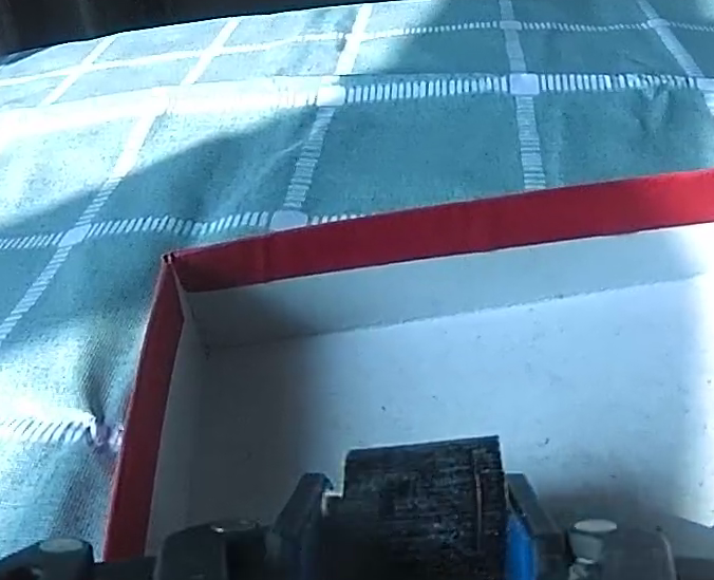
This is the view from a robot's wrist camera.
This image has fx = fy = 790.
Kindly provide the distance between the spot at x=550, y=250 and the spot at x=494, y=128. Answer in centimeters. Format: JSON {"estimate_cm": 12.5}
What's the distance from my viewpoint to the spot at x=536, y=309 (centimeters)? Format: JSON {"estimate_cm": 22.8}
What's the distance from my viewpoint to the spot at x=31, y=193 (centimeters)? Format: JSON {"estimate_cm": 34.0}
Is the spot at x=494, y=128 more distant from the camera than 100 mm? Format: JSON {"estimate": true}
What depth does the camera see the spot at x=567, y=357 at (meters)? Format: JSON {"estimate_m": 0.211}
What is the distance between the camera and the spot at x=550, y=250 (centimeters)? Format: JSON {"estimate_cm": 22.4}
